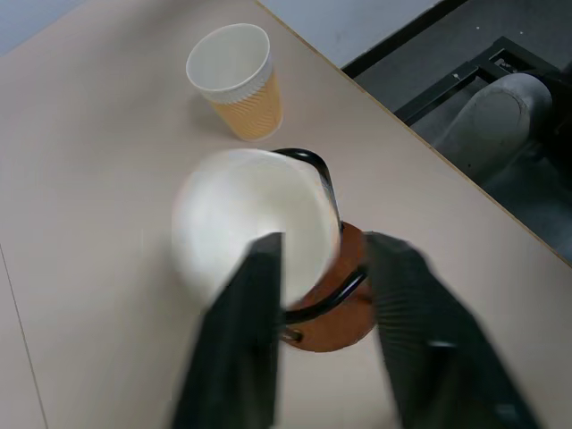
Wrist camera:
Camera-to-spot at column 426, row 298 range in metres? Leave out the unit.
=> 0.069
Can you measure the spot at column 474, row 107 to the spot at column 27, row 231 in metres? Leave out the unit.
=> 0.528
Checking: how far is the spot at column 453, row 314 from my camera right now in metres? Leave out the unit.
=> 0.067
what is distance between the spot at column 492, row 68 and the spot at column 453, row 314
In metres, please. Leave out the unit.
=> 1.166
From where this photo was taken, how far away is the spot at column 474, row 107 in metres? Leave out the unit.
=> 0.423
